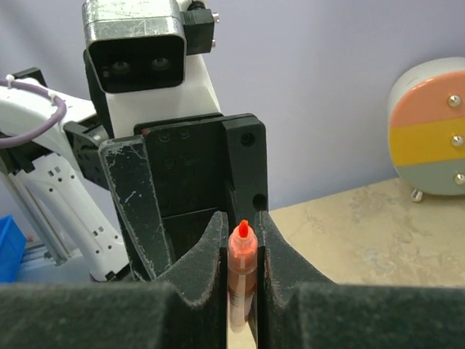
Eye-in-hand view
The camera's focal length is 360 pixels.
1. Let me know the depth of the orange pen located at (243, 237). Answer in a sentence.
The orange pen located at (243, 237) lies at roughly 11.3 cm from the camera.
